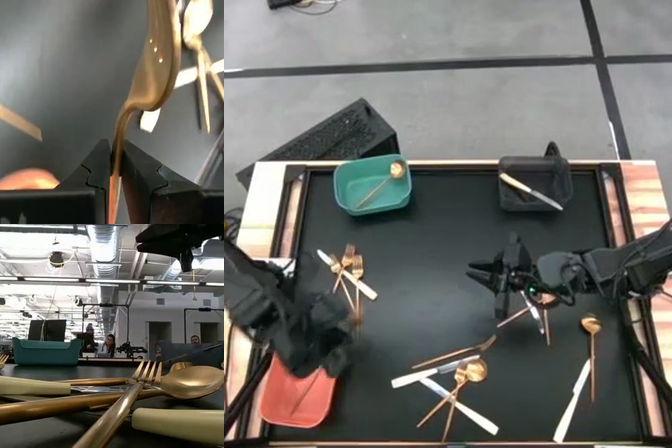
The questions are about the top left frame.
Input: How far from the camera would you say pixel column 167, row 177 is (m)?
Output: 0.066m
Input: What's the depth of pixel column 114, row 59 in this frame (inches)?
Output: 11.3in
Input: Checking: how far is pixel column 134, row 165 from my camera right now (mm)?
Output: 75mm
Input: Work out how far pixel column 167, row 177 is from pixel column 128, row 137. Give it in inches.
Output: 8.8in
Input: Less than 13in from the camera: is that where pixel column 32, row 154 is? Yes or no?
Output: yes
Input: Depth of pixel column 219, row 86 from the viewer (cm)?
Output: 36.3cm
